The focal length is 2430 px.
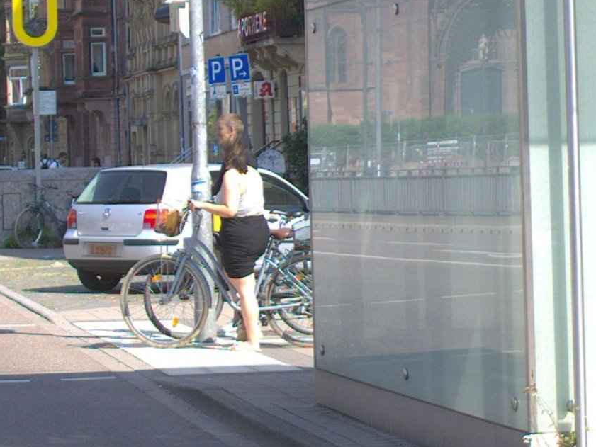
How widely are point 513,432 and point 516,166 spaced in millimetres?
1090

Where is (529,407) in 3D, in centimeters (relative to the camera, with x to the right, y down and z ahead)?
(93, 74, 982)

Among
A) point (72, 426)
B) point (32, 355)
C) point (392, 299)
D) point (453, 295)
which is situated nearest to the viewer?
point (453, 295)

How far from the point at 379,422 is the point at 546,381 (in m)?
2.50

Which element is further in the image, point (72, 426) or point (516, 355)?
point (72, 426)

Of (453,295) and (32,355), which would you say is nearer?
(453,295)

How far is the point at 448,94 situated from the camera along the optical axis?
35.0ft

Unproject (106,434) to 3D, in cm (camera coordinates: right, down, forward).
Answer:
(-101, 111, 1283)

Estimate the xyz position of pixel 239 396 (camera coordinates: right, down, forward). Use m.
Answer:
(-0.33, 0.96, 13.65)

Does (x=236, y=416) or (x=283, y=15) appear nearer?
(x=236, y=416)

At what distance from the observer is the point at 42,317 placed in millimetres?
22855

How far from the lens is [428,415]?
11.1m

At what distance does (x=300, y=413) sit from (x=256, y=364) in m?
4.17

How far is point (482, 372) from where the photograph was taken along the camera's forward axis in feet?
33.8

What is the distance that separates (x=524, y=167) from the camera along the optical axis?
9760 mm

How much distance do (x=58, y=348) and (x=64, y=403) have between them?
452 cm

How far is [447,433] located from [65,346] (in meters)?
8.28

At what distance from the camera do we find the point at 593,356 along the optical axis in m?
9.57

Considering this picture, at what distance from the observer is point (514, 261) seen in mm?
10017

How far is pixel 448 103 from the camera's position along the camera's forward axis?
10.7 m

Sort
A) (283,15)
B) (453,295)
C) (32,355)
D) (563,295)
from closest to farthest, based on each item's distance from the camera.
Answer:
(563,295), (453,295), (32,355), (283,15)

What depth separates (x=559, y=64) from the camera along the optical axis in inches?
375

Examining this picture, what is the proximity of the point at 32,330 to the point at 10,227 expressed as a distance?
21.1 meters
